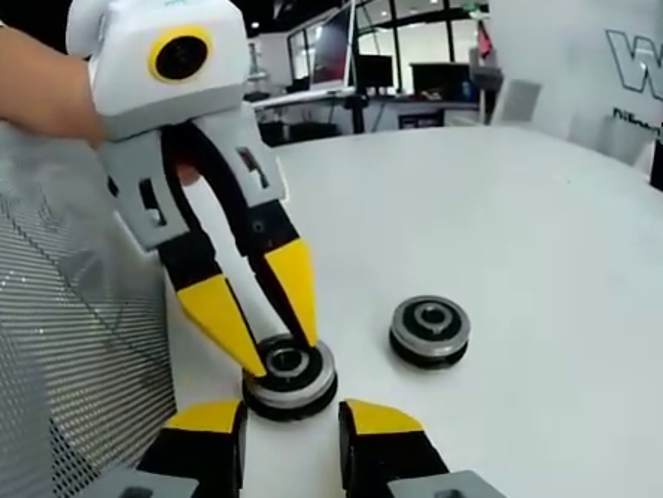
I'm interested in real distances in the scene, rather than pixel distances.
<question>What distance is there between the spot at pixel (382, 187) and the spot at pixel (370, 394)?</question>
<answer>29.0 cm</answer>
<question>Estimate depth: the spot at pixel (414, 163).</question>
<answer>48.5 cm</answer>
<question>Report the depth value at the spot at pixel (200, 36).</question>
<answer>9.7 cm</answer>
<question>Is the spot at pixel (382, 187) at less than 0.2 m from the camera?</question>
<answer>no</answer>
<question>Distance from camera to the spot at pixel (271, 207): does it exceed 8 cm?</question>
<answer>yes</answer>
